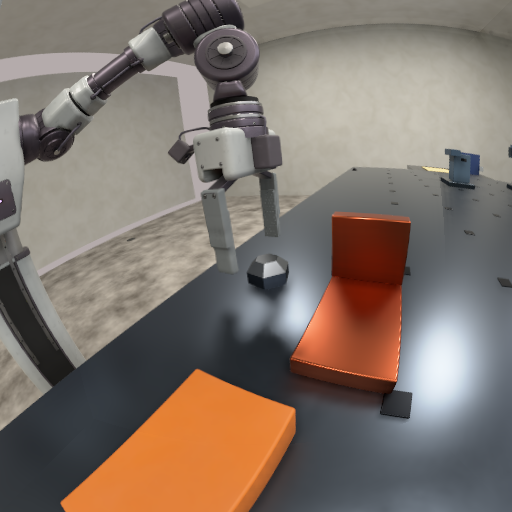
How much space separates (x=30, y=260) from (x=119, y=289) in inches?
73.74

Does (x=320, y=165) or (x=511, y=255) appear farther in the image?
(x=320, y=165)

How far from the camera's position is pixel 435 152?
326.3 cm

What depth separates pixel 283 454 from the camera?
10.7 cm

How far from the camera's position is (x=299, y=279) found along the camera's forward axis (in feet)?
0.970

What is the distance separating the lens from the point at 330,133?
13.596 feet

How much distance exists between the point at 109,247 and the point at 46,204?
1.589 m

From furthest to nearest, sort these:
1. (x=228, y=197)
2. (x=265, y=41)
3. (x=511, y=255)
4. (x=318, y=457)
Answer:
(x=228, y=197) → (x=265, y=41) → (x=511, y=255) → (x=318, y=457)

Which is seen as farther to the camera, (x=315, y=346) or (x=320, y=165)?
(x=320, y=165)

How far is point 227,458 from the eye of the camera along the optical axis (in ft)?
0.279

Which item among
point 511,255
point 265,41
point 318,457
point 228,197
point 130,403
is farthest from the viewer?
point 228,197

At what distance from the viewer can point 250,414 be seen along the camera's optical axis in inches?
4.26

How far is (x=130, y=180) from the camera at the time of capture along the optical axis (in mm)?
4657

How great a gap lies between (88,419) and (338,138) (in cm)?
497.7

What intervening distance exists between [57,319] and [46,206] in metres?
4.239

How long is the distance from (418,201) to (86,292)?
2831 mm

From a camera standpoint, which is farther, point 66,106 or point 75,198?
point 75,198

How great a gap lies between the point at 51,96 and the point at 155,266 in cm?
408.0

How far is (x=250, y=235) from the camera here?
3032 mm

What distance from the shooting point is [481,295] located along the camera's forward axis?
0.193m

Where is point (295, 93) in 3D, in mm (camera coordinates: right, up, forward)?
(802, 3300, 4072)

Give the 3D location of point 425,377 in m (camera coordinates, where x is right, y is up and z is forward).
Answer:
(0.129, -0.092, 0.135)

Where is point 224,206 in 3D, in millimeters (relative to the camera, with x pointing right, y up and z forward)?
(-31, 48, 229)
